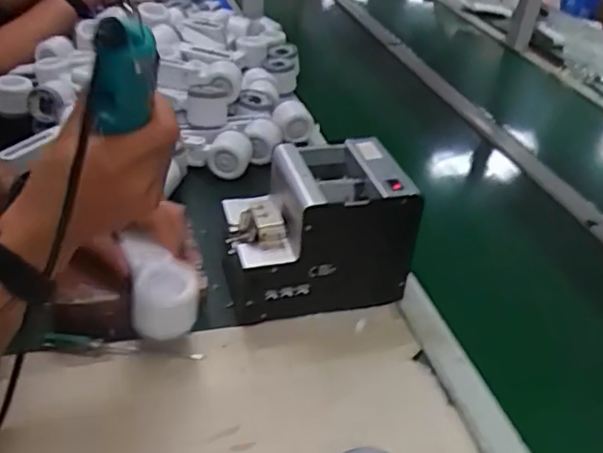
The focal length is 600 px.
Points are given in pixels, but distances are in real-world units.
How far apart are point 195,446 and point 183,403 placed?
45 millimetres

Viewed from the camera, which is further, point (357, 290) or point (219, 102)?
point (219, 102)

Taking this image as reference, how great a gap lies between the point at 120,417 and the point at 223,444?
91 millimetres

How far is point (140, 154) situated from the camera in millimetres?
417

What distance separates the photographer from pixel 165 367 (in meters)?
0.569

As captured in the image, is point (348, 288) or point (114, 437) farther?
point (348, 288)

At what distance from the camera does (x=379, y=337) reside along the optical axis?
0.624 m

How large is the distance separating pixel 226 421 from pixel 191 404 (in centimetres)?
3.5

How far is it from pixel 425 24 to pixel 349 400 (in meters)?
1.626

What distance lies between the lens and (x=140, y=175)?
42.7 cm

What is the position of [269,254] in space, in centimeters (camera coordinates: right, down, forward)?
(-3.2, 2.7, 59.1)

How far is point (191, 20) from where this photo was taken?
100.7 cm

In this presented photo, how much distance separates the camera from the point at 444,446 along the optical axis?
51.8cm

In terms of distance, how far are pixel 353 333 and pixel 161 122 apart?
309 mm

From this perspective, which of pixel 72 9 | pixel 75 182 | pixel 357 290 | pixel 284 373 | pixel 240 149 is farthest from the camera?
pixel 72 9

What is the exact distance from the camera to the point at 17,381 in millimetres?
533

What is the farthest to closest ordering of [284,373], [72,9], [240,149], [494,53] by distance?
[494,53]
[72,9]
[240,149]
[284,373]

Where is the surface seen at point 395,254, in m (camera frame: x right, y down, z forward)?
(0.097, 0.029, 0.619)

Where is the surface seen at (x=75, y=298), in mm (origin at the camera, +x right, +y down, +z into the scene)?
(-213, 68, 573)

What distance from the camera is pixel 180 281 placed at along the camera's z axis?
1.796ft

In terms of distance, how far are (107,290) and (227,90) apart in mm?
406

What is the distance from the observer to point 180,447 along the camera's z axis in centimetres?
49.9
